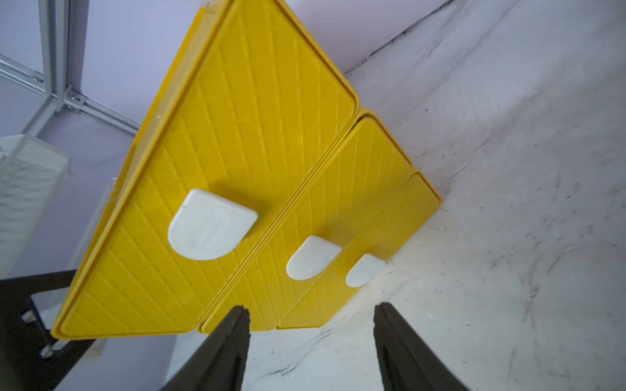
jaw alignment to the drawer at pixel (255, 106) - Left 1 inch / up 3 inches.
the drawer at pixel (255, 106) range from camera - 4 inches.
